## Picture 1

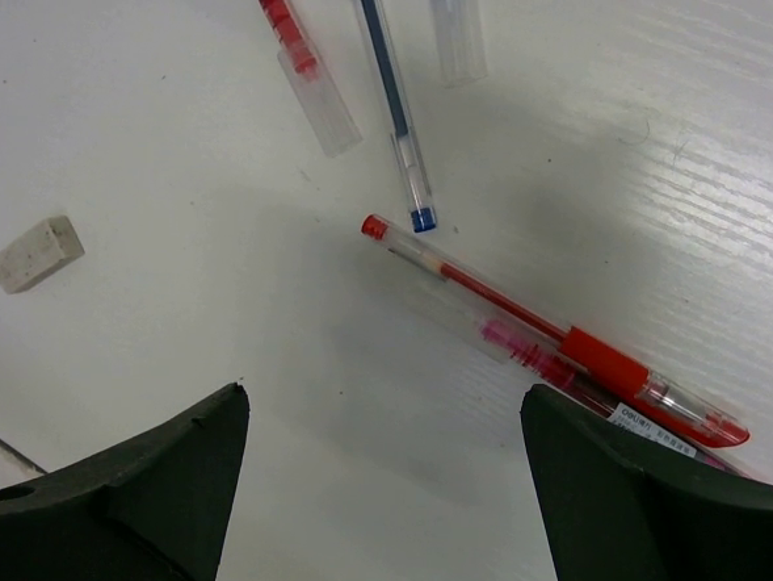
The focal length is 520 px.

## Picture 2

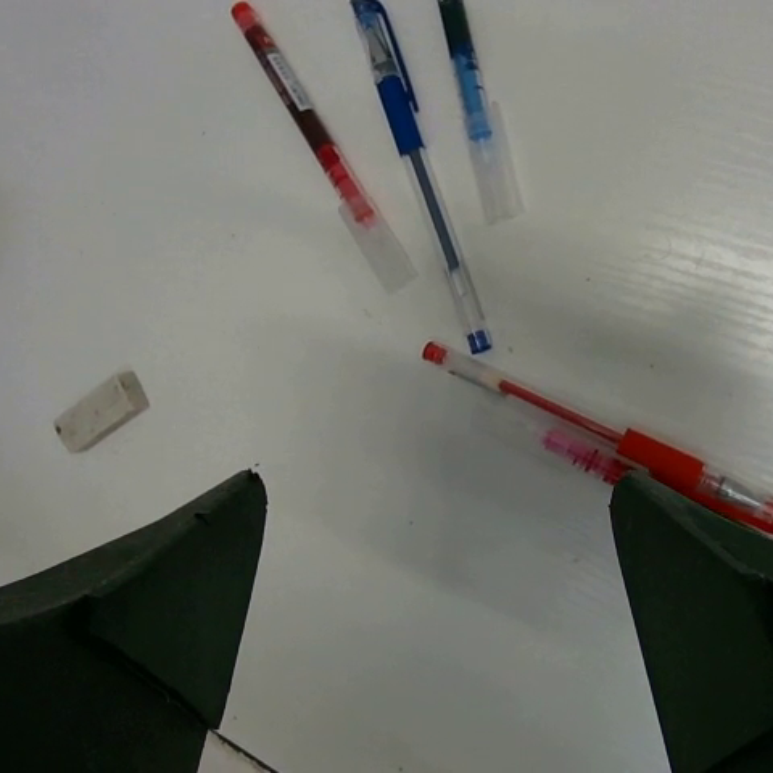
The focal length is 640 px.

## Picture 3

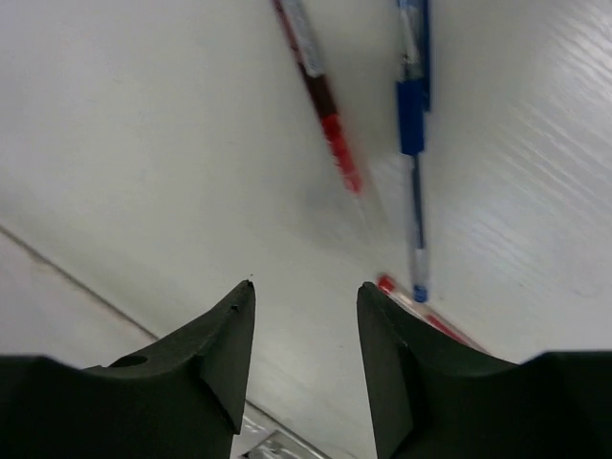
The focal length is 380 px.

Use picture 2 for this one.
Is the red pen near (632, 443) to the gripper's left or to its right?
Right, as far as I can tell.

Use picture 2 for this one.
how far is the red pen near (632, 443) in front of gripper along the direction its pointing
Something like 54 millimetres.

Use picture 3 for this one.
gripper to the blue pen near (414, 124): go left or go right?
It's right for the blue pen near (414, 124).

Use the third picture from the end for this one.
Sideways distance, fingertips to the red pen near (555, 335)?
I'd say 59 millimetres to the right.

